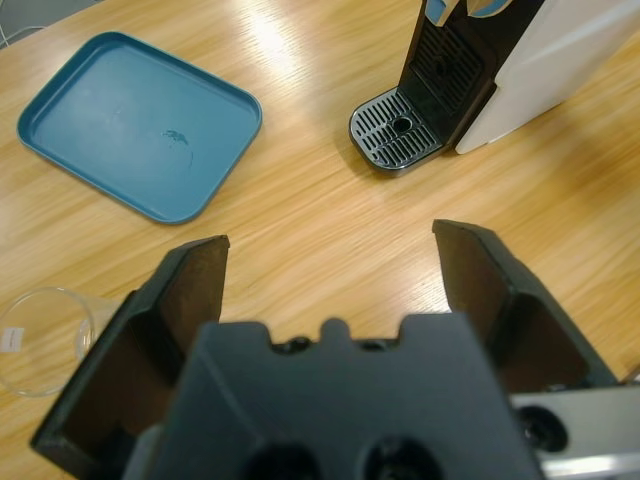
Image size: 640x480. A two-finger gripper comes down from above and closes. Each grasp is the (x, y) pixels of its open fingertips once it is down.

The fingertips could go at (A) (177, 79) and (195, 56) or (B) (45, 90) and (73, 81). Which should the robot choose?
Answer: A

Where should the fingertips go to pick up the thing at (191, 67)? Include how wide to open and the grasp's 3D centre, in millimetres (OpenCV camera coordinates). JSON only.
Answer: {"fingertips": [[177, 75], [192, 58]], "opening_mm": 28, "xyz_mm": [-163, -221, 339]}

